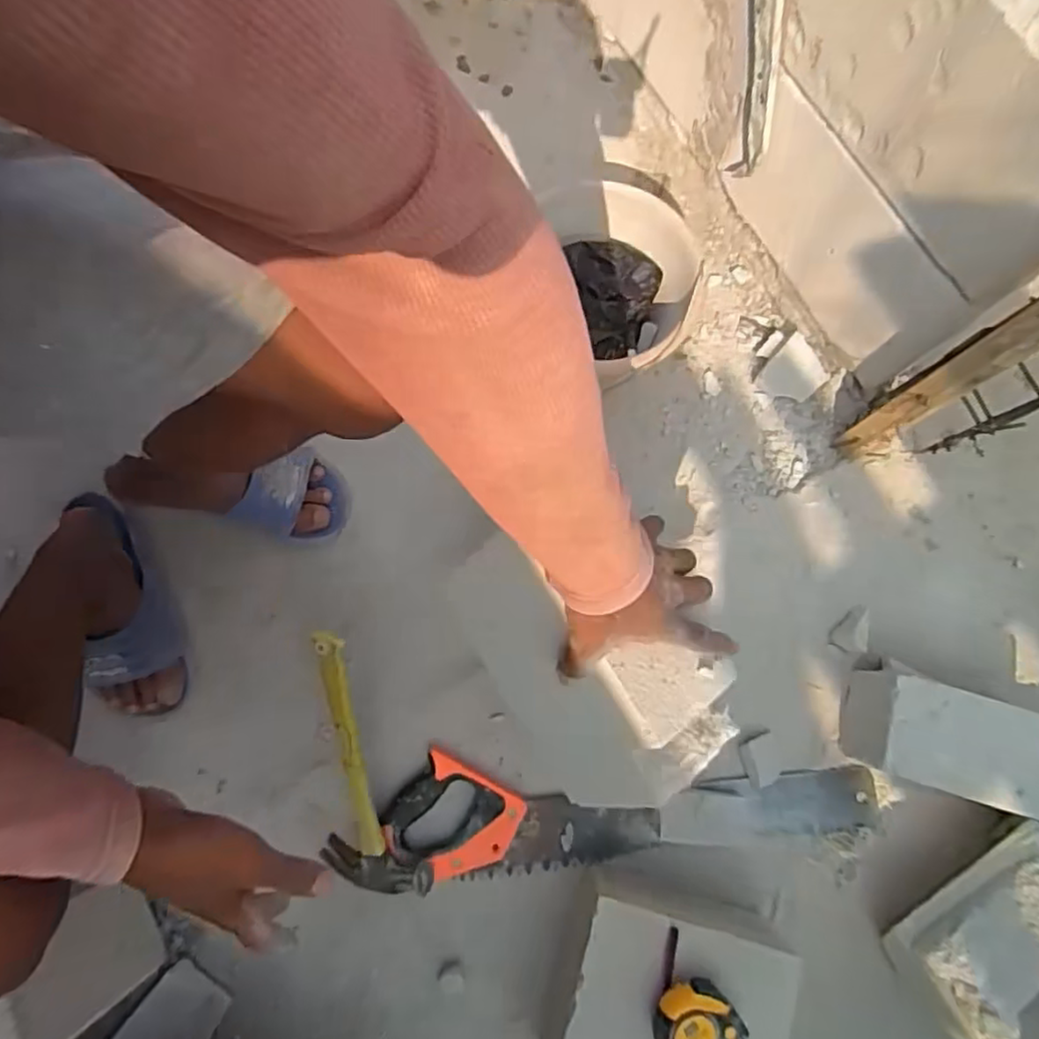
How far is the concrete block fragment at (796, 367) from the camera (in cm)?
87.1
